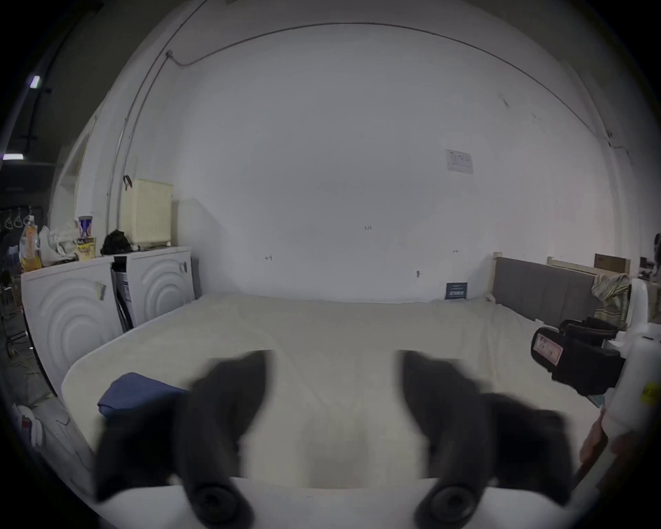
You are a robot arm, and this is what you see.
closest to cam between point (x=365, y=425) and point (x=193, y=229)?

point (x=365, y=425)

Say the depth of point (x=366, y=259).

121.2cm

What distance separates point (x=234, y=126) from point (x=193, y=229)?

88.8cm

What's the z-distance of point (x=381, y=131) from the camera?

109.4cm

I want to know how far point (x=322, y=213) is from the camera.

120.5cm

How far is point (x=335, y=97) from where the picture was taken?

108.4cm

